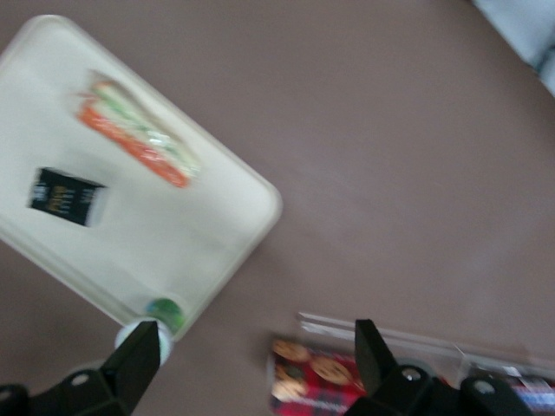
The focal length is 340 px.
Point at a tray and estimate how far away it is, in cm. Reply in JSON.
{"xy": [226, 251], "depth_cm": 44.4}
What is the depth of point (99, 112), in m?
0.394
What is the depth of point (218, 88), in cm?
42.9
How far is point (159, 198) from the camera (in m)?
0.435
